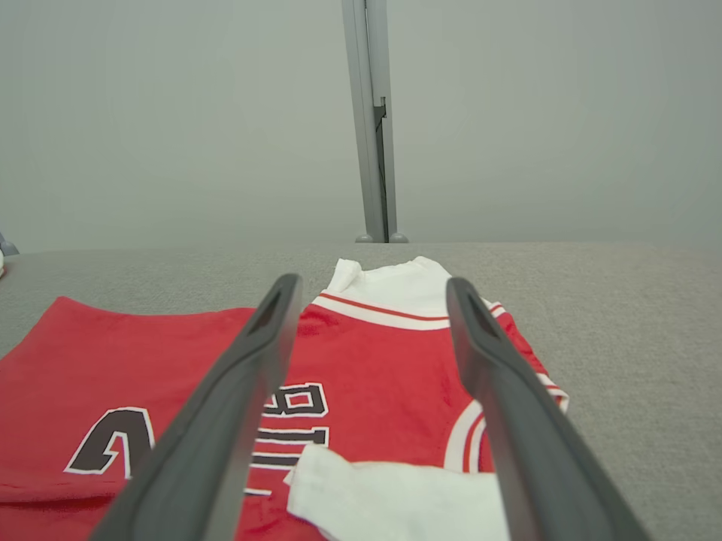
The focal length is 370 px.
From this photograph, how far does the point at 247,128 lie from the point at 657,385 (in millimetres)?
708

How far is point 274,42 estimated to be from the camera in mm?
609

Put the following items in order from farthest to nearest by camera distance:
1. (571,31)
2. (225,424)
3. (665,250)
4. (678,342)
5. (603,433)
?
(571,31)
(665,250)
(678,342)
(603,433)
(225,424)

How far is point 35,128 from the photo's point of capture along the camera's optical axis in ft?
2.577

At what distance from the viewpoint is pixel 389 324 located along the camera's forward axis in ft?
0.925

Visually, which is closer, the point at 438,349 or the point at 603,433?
the point at 603,433

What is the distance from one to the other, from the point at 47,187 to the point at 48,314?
724 mm

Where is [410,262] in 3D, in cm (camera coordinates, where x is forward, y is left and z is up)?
(38.7, -5.2, 0.9)

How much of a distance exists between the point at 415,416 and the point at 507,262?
8.73 inches

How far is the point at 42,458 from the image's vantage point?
8.82 inches

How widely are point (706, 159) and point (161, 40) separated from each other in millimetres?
947

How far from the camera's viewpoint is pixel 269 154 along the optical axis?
71.0cm

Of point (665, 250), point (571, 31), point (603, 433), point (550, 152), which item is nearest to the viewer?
point (603, 433)

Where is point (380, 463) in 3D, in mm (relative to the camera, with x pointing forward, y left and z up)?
(182, -9, -96)

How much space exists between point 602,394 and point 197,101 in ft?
2.494

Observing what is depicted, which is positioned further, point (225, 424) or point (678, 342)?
point (678, 342)

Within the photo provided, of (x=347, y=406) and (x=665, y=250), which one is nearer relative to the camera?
(x=347, y=406)

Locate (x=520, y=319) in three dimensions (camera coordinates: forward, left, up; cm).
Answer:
(28.8, -12.7, -3.9)

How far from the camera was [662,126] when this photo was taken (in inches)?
21.62

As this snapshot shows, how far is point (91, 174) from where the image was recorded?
81.8 centimetres

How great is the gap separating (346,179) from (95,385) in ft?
1.747

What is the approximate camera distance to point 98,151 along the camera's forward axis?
0.784 m

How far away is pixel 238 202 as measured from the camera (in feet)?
2.553
